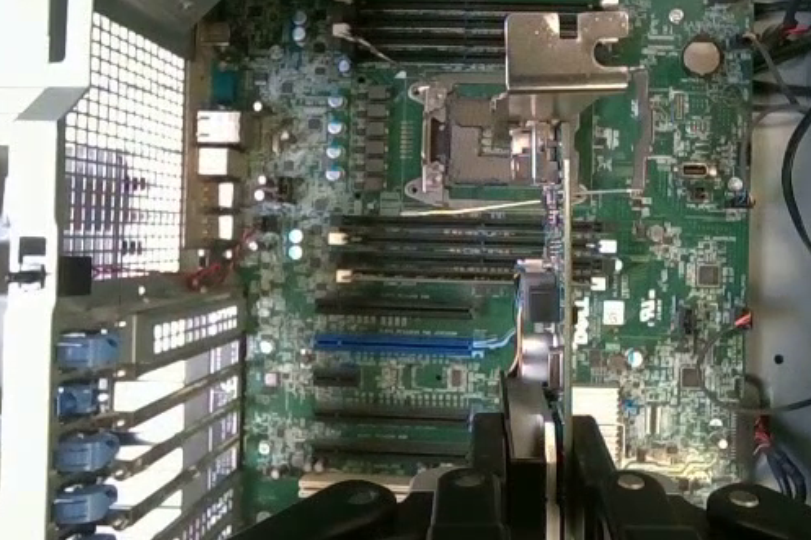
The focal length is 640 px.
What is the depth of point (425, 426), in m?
0.363
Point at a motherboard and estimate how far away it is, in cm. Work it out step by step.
Position in the image: (392, 214)
Edges: (241, 252), (747, 238)
Span in the image = sqrt((747 - 241)**2 + (252 - 238)**2) = 506 px
True span ~ 28.6 cm
Distance from the camera = focal length * true span / span in the image = 640 * 28.6 / 506 = 36.2 cm
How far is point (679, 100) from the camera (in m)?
0.357
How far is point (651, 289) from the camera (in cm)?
35.8
